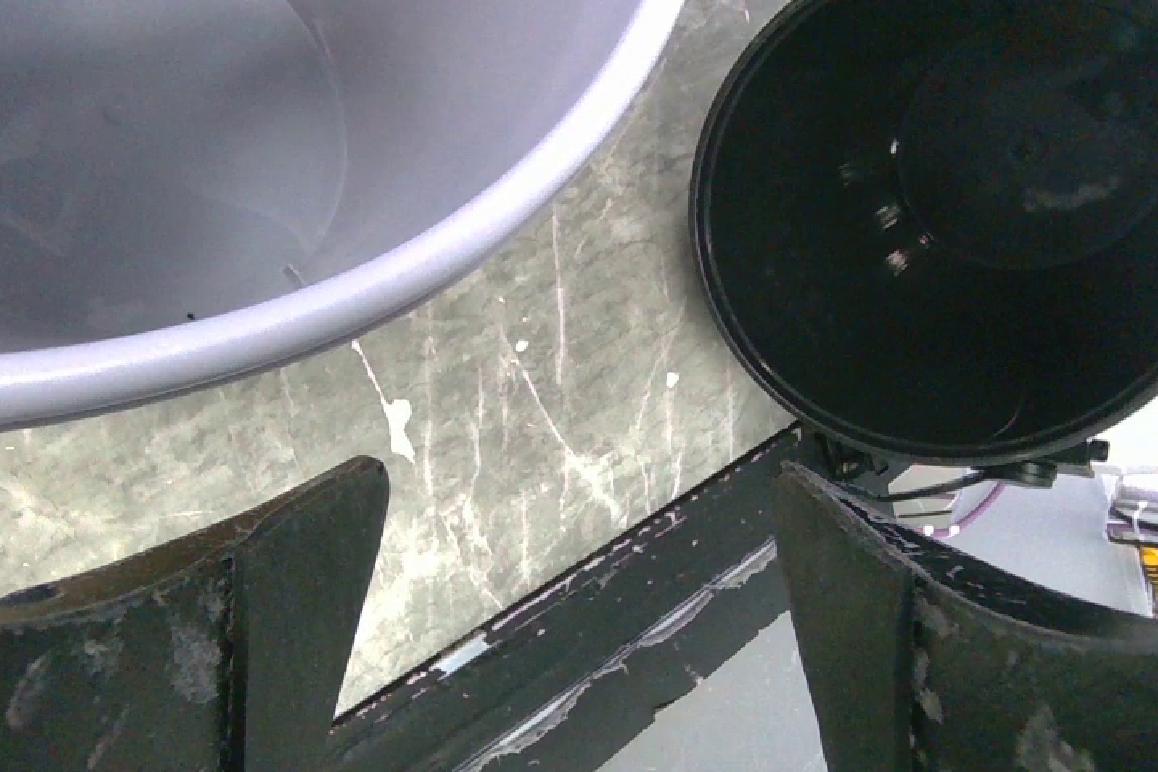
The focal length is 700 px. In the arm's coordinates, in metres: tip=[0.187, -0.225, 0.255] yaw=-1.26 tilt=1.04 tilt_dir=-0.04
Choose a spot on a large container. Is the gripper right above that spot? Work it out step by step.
Large container: pixel (229, 172)
Going straight down, the gripper lands at: (356, 443)
Offset right in the image ≈ -0.065 m
Offset up in the image ≈ 0.129 m
Image right, in the arm's axes = (cos(yaw), sin(yaw)) = (cos(-1.26), sin(-1.26)) = (0.306, -0.952)
Image up, in the arm's axes = (-sin(yaw), cos(yaw)) = (0.952, 0.306)
Move = offset right * image right + offset up * image up = -0.065 * (0.306, -0.952) + 0.129 * (0.952, 0.306) = (0.103, 0.101) m
Target = tip + move = (0.187, -0.225) + (0.103, 0.101) = (0.290, -0.124) m
Length of the move = sqrt(0.103^2 + 0.101^2) = 0.144 m
Lined up (within 0.02 m)? 0.144 >= 0.02, so no
